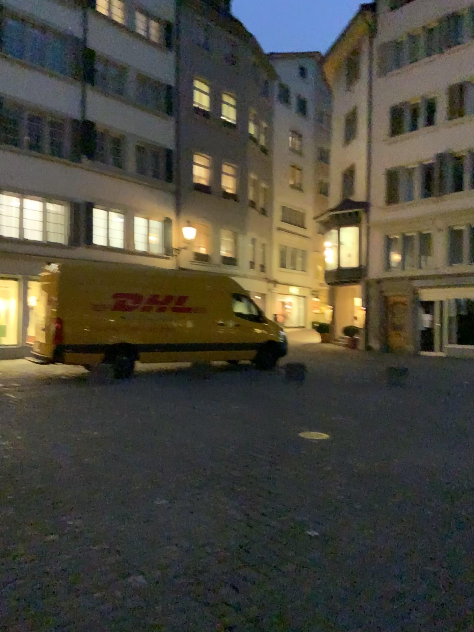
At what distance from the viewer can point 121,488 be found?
396cm

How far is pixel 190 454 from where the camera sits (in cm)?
491

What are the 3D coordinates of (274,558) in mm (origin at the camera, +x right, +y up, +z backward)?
(208, -1362, -2863)

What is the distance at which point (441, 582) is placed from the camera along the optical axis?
2592 millimetres

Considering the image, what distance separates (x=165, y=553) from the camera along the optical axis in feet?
9.55

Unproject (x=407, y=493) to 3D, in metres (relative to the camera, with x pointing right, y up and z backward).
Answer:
(1.26, -1.36, -3.86)

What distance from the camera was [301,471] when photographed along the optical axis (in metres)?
4.43

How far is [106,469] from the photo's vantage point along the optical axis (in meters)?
4.43

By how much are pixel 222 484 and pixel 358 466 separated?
1.25 metres

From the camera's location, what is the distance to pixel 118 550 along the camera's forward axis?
116 inches

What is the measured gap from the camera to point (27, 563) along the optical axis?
2791 millimetres

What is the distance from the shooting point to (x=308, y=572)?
2.70 metres

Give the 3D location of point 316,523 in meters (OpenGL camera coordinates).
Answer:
(0.51, -1.37, -3.34)

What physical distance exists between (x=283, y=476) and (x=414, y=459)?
4.28 feet
